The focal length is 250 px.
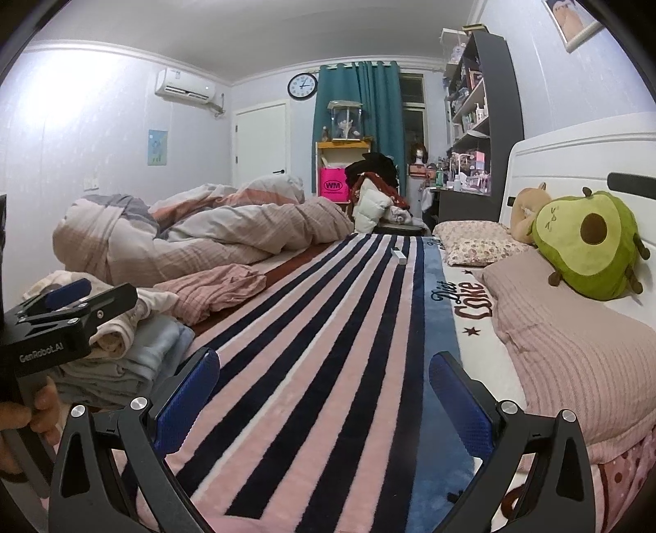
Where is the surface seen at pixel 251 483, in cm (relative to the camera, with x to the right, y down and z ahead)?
(-7.0, 20.2, 18.2)

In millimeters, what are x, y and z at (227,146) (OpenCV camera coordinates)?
(-1369, -1930, 3134)

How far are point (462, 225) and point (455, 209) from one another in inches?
8.21

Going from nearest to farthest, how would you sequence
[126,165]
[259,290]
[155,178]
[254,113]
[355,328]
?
[355,328] → [259,290] → [126,165] → [155,178] → [254,113]

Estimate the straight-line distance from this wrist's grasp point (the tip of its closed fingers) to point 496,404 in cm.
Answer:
8.9

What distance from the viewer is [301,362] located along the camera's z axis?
1.257 ft

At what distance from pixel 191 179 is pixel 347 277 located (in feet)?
9.182

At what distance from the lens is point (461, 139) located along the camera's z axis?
5.732 ft

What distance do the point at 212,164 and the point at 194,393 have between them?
355.9 centimetres

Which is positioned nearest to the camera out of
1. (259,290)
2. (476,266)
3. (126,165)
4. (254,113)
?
(259,290)

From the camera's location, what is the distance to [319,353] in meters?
0.408

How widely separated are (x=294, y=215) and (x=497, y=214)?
1204 mm

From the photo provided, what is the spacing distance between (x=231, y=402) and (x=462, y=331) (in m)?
0.434

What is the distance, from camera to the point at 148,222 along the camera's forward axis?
60.2 centimetres

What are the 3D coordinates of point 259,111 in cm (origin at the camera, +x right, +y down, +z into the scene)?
(-86.8, -234.1, 289.4)

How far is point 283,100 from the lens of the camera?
2754mm

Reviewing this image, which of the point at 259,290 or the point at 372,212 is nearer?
the point at 259,290

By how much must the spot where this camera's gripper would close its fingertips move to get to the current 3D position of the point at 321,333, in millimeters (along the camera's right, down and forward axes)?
(-2, 65, 338)

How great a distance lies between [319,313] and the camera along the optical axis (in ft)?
1.793

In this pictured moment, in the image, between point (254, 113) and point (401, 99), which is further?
point (254, 113)

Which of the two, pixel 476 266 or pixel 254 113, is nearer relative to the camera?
pixel 476 266

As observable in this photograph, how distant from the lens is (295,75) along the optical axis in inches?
100.81

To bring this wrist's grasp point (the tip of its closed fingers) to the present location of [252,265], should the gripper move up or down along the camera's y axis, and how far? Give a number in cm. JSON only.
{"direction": "up", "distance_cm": 8.6}

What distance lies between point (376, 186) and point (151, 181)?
226.4cm

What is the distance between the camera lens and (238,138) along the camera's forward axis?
10.270ft

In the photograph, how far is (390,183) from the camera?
2045mm

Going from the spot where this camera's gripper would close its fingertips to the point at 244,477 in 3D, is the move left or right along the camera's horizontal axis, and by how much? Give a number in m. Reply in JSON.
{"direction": "left", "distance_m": 0.078}
